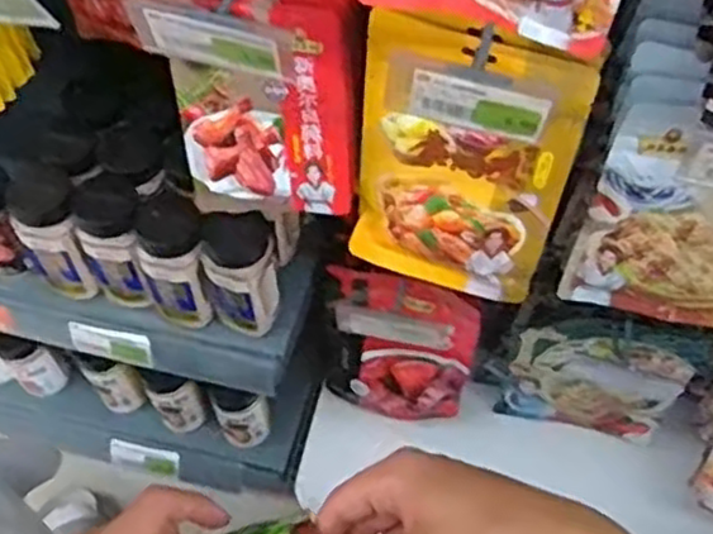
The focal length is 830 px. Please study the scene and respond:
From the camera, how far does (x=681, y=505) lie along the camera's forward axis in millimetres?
1087

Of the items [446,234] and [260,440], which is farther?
[260,440]

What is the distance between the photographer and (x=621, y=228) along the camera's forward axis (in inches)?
24.37

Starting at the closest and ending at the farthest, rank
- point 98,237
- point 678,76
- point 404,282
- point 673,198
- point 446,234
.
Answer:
point 678,76 → point 673,198 → point 446,234 → point 98,237 → point 404,282

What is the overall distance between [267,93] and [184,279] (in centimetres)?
21.1

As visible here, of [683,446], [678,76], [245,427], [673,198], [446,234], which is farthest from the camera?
[683,446]

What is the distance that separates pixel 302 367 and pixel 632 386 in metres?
0.393

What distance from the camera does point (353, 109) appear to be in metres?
0.614

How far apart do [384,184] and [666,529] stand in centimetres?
72.6

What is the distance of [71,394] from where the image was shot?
1017mm

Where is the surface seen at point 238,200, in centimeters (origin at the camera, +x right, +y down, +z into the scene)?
(-9.5, -5.4, 67.6)

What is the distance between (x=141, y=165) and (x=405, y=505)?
49.2 cm

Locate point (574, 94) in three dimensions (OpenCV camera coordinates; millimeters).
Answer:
(142, -113, 537)

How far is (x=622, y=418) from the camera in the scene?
94.3cm

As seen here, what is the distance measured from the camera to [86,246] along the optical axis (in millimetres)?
748

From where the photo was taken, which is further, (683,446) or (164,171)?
(683,446)

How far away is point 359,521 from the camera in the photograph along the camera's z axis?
1.408 feet

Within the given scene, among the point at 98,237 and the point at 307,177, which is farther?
the point at 98,237

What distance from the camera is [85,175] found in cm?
76.8

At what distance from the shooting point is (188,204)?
2.395 feet

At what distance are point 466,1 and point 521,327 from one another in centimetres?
42.1

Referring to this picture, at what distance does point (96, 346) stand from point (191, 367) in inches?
3.78

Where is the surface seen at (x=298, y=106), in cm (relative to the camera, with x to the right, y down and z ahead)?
(-4.2, -11.7, 60.9)
